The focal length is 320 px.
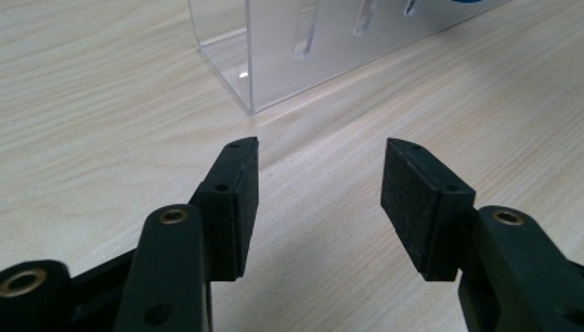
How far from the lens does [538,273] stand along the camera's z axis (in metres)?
0.054

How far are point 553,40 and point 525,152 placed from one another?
0.409 feet

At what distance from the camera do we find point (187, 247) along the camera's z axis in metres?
0.063

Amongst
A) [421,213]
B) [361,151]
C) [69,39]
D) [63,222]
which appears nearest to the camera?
[421,213]

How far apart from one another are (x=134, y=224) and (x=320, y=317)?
0.284 ft

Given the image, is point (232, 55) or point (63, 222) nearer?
point (63, 222)

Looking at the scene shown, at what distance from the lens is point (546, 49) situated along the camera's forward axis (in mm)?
231

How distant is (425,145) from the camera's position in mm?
176

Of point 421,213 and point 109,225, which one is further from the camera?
point 109,225

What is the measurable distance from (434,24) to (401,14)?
47 mm

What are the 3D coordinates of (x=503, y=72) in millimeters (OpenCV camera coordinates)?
(144, -64, 215)

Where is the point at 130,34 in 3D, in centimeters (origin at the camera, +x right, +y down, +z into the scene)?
(-10.4, -8.4, 20.9)

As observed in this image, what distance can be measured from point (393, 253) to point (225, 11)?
174 mm

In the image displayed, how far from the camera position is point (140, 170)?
0.155 metres

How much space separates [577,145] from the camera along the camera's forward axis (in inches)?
7.19

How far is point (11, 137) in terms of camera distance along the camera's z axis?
6.27 inches

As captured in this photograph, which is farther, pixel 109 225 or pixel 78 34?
pixel 78 34

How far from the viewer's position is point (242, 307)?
12.4cm

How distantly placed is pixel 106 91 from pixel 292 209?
12.4 cm

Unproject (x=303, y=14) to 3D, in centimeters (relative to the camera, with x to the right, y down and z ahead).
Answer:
(0.6, -7.1, 15.0)

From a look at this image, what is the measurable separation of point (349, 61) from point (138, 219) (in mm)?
144

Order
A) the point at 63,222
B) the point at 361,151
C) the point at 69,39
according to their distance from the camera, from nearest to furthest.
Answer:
the point at 63,222
the point at 361,151
the point at 69,39

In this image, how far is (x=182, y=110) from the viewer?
6.98 inches
